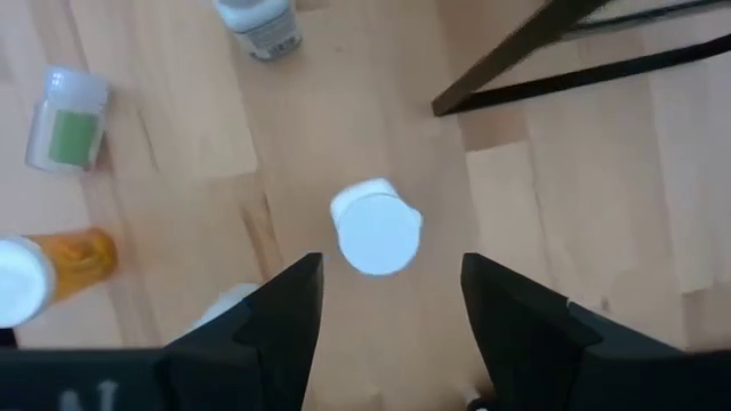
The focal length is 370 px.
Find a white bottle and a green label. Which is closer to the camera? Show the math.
White bottle: pixel (377, 232), depth ≈ 17.6 cm
Green label: pixel (69, 114), depth ≈ 21.6 cm
Compare the depths: 17.6 < 21.6
Closer to the camera: white bottle
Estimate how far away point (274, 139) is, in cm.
25.1
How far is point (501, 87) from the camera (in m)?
0.256
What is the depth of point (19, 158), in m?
0.244
